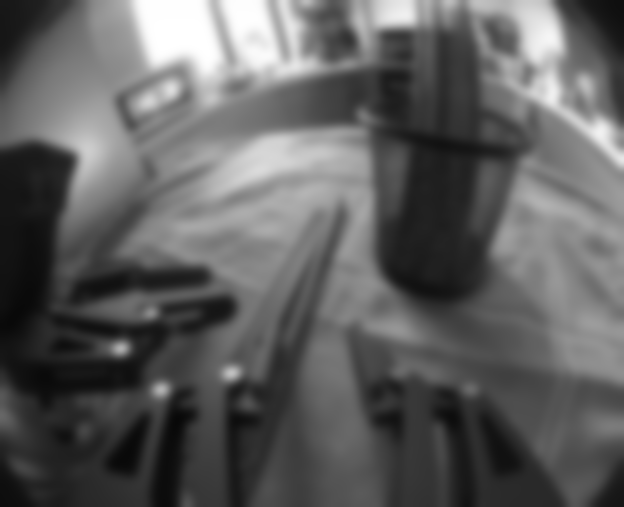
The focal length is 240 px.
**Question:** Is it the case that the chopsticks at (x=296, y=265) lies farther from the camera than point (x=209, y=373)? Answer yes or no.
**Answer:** yes

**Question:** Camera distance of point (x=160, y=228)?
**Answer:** 9.9 inches

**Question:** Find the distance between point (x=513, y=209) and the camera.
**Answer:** 6.1 inches

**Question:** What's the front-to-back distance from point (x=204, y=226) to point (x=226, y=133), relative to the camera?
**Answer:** 20.1 inches

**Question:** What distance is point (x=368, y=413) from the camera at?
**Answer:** 2.7 inches

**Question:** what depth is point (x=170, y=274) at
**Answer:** 5.7 inches

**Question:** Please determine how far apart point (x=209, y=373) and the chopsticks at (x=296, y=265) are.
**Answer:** 3.6 inches

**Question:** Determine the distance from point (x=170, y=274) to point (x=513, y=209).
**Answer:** 11.2 inches

